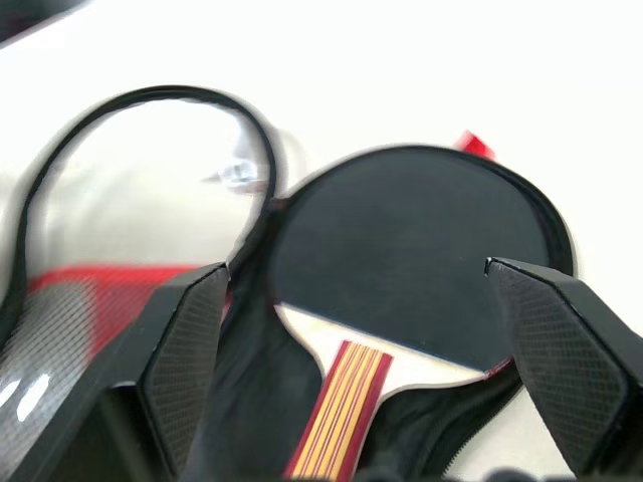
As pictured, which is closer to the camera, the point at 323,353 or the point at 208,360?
the point at 208,360

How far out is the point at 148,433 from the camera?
62 mm

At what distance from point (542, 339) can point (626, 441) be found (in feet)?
0.073

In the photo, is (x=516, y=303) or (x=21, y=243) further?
(x=21, y=243)

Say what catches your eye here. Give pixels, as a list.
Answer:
- table tennis paddle (403,252)

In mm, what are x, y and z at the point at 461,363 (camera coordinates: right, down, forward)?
(60, 50, 163)

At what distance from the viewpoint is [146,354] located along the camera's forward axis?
62 millimetres

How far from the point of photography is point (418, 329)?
17.6 centimetres

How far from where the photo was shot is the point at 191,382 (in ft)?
0.249

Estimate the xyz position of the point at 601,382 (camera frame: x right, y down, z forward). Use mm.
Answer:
(46, 23, 64)

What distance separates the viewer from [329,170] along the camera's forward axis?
0.783 ft

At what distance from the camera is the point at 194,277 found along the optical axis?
0.085 m

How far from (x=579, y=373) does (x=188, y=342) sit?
70 millimetres

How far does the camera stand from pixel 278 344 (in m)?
0.182

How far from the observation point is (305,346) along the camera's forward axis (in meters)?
0.179

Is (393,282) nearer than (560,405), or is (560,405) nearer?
(560,405)

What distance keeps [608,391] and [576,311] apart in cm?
1.3
